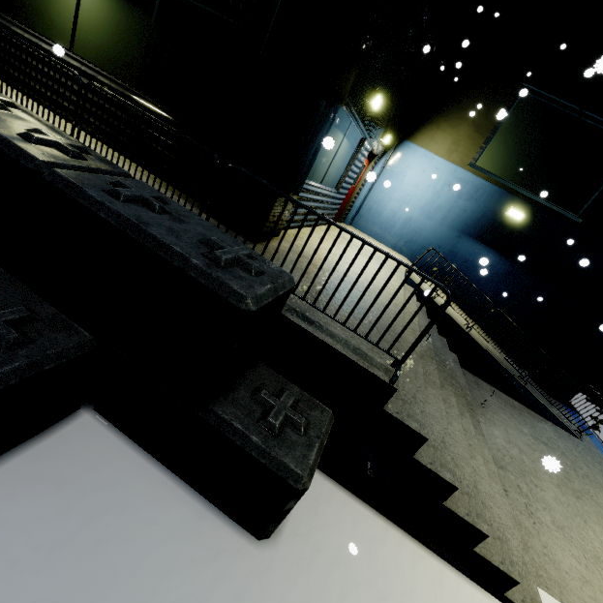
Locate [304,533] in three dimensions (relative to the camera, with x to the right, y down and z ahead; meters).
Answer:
(0.03, 2.08, 2.80)

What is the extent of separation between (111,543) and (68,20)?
7392 millimetres

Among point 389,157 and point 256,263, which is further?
point 389,157

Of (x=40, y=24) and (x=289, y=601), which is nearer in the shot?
(x=289, y=601)

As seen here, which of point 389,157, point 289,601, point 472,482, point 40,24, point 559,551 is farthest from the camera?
point 389,157

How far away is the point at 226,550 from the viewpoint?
7.91 feet

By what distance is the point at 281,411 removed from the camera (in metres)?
2.70

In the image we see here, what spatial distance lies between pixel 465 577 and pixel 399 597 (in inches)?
38.3

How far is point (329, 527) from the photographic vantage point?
2.95 meters

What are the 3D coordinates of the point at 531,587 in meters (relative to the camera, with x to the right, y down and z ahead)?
(2.46, 3.05, 3.36)

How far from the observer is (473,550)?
310 centimetres

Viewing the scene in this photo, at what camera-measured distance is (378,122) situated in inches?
317

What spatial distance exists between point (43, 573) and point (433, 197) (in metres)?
12.5

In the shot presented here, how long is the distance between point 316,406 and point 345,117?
557 centimetres

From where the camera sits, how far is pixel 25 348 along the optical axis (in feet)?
6.97

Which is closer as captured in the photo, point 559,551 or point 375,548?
point 375,548

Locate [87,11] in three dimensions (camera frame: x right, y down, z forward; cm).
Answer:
(-342, -465, 489)

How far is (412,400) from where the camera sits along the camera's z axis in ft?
11.2

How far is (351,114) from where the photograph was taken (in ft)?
20.0

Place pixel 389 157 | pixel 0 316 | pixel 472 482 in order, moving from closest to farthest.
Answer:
pixel 0 316
pixel 472 482
pixel 389 157

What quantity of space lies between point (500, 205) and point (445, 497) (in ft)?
35.2

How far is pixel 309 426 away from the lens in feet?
9.14

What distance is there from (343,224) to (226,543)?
10.6 m
